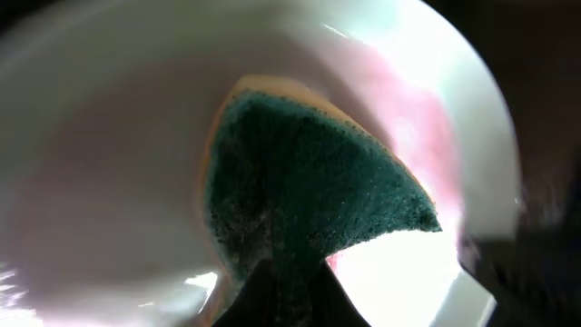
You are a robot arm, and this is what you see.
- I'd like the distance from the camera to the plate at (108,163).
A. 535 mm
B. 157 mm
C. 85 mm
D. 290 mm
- C
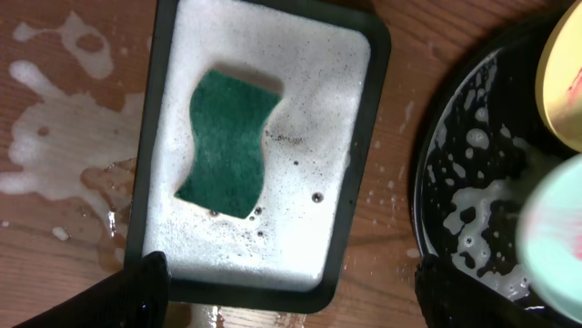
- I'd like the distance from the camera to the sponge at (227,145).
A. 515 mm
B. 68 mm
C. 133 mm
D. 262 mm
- D
